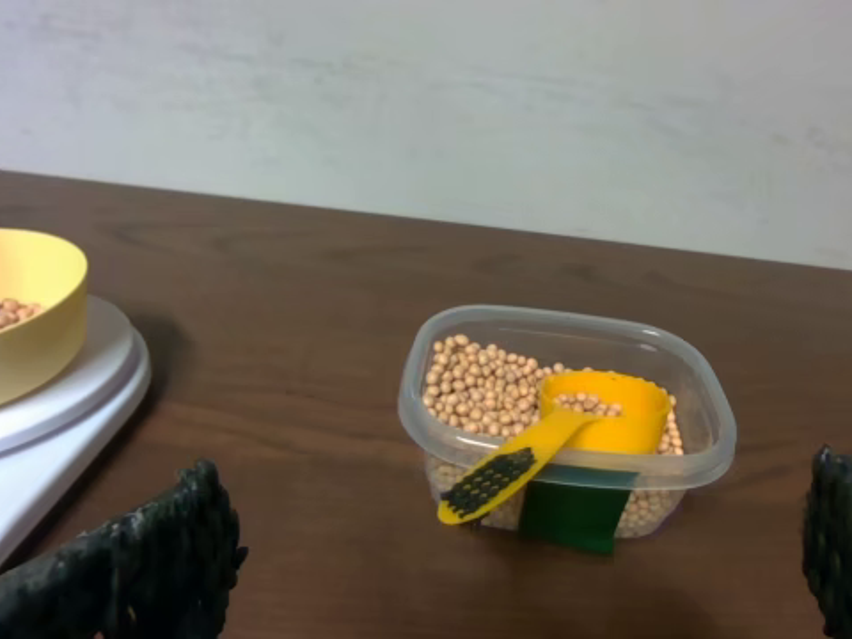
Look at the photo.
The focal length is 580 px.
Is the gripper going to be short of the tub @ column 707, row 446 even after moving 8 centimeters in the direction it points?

yes

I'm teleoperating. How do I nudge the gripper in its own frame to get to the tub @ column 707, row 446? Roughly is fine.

Move the gripper 9 centimeters to the right, 10 centimeters down and 15 centimeters forward.

